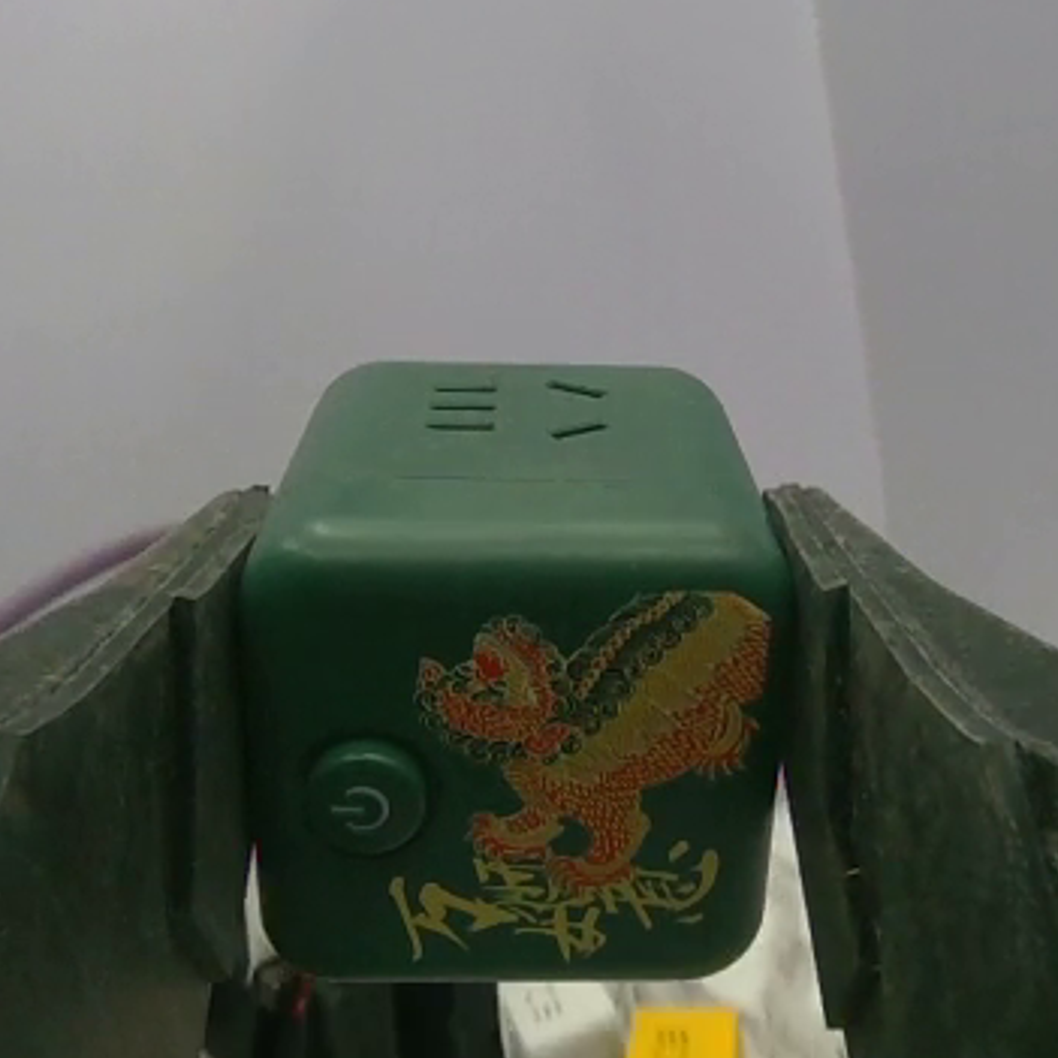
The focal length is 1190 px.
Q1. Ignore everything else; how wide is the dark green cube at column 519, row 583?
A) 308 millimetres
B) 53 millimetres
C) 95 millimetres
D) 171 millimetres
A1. B) 53 millimetres

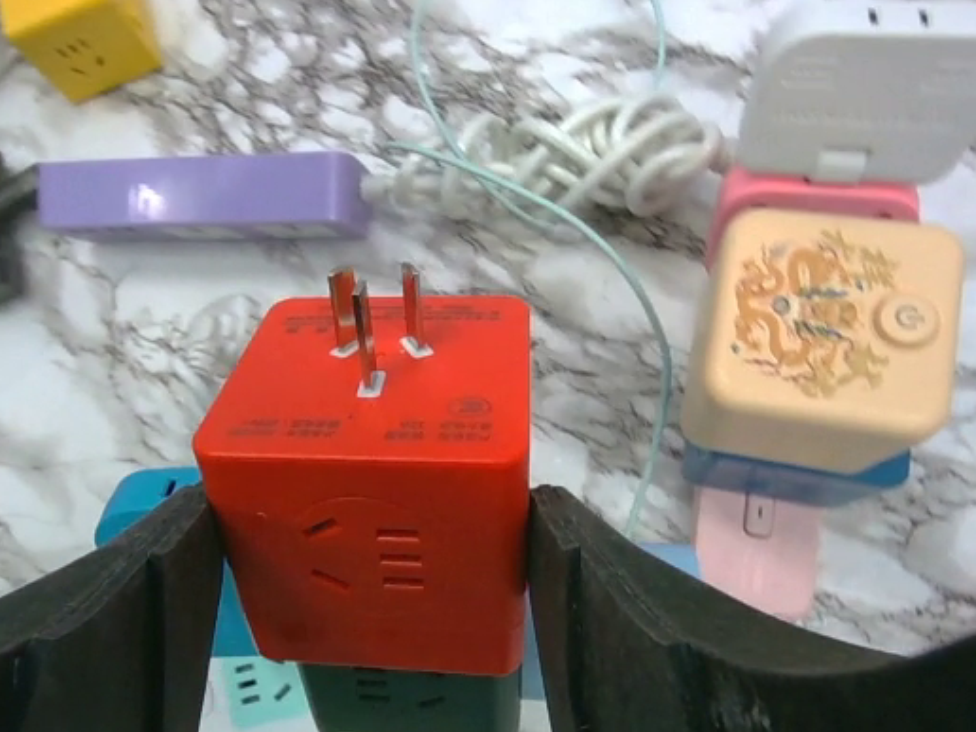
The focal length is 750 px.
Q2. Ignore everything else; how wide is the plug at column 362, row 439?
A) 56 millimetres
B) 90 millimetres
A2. A) 56 millimetres

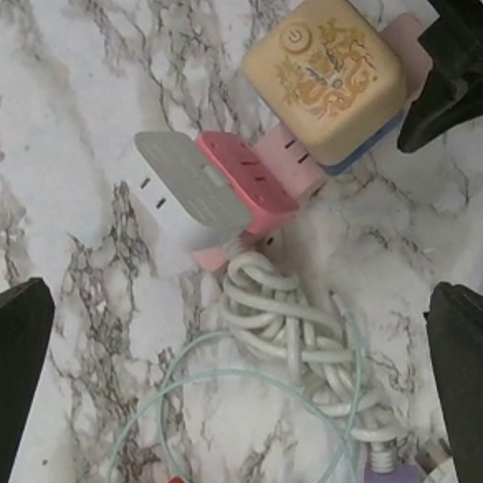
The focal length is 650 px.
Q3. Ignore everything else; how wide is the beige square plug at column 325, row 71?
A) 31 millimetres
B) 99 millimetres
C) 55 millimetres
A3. C) 55 millimetres

